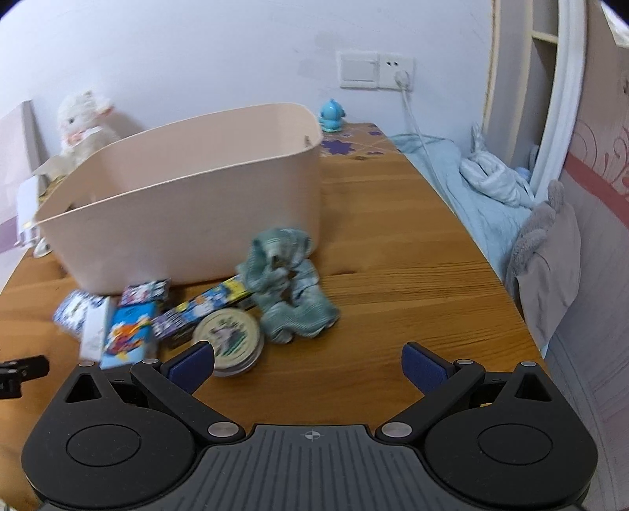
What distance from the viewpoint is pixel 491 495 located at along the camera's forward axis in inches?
1.29

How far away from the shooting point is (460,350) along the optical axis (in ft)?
0.677

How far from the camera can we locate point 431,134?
0.638 metres

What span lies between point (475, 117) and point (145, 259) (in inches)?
31.23

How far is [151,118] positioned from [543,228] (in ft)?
2.605

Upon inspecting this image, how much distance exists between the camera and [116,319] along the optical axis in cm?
21.5

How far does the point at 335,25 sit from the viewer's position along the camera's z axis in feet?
1.431

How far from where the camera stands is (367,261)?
0.925ft

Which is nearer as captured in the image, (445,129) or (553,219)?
(553,219)

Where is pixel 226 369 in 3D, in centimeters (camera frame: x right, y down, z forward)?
(-6.1, 6.4, 18.8)

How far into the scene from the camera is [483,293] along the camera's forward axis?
0.802 feet

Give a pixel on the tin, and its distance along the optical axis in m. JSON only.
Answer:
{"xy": [228, 338], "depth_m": 0.203}

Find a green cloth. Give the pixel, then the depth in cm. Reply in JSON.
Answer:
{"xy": [287, 275], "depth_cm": 22.8}

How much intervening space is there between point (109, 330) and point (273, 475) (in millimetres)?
239

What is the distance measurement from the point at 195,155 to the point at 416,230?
0.302 m

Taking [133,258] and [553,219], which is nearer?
[133,258]

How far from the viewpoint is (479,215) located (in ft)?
1.502

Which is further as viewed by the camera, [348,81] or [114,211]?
[348,81]

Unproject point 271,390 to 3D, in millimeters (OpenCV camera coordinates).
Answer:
(-31, 80, 195)
